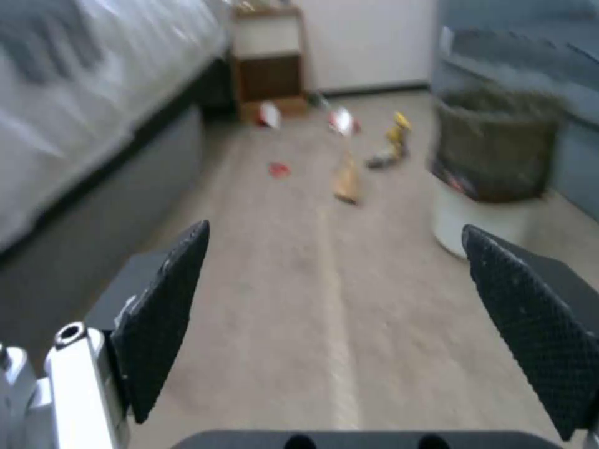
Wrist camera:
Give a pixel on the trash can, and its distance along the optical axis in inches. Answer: column 493, row 168, 23 in
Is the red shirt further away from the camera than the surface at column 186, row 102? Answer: I don't see any red shirt in this image.
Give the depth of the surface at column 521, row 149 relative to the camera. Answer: The surface at column 521, row 149 sits about 22 in away.
